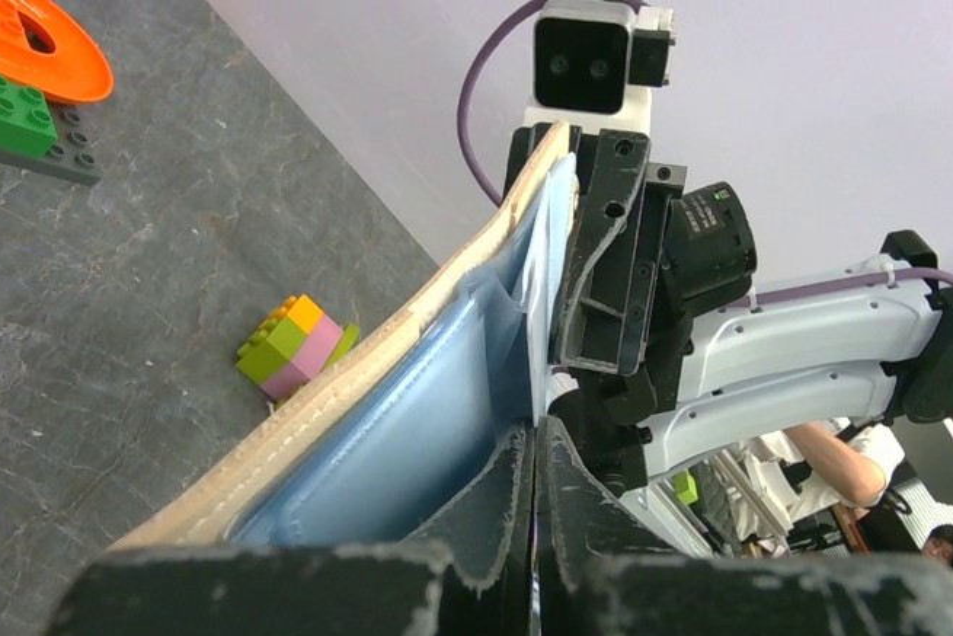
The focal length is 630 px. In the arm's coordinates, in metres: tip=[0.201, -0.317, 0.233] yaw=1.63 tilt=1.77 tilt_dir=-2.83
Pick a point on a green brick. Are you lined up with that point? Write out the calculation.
Green brick: pixel (18, 124)
Where the gripper would land, going straight down: below the image
Offset right in the image ≈ -0.189 m
Offset up in the image ≈ 0.212 m
Image right, in the arm's axes = (cos(yaw), sin(yaw)) = (cos(1.63), sin(1.63)) = (-0.059, 0.998)
Image up, in the arm's axes = (-sin(yaw), cos(yaw)) = (-0.998, -0.059)
Move = offset right × image right + offset up × image up = -0.189 × (-0.059, 0.998) + 0.212 × (-0.998, -0.059) = (-0.200, -0.201) m
Goal = tip + move = (0.201, -0.317) + (-0.200, -0.201) = (0.001, -0.518) m
Length of the move = √((-0.200)² + (-0.201)²) = 0.284 m
Lined up (within 0.02 m)? 0.284 ≥ 0.02, so no
